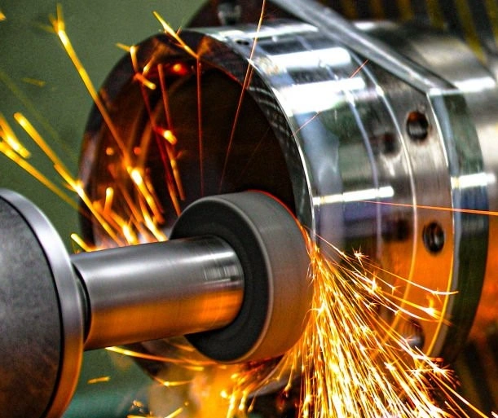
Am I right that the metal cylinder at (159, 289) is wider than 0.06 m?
No.
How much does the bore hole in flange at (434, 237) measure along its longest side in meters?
0.012 m.
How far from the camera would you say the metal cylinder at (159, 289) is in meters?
0.532 m.
